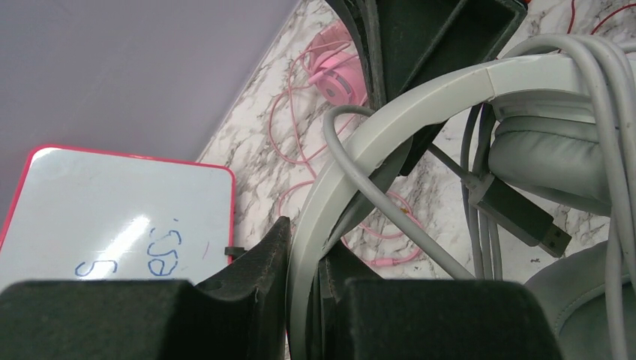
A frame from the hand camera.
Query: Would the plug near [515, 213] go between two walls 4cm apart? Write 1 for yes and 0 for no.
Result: 1
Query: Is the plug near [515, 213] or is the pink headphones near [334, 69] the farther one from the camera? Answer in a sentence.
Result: I think the pink headphones.
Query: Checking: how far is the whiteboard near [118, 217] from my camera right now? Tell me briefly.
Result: About 48.8cm.
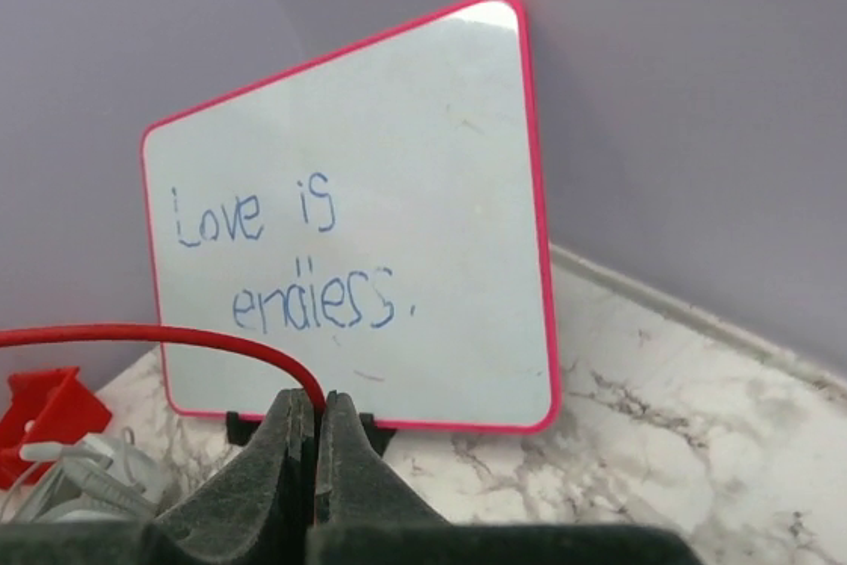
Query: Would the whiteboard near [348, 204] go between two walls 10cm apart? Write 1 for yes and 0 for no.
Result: 0
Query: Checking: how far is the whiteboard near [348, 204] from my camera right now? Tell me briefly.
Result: About 52.5cm.
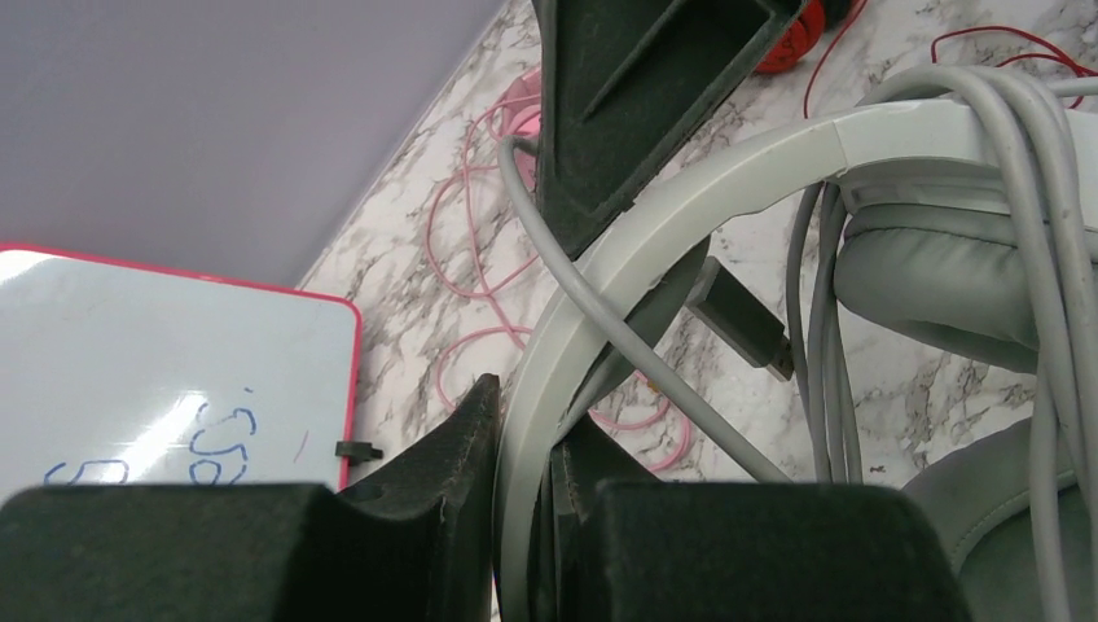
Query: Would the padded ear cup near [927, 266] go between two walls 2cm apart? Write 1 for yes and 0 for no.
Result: 0
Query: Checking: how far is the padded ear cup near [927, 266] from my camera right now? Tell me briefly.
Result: About 11.3cm.
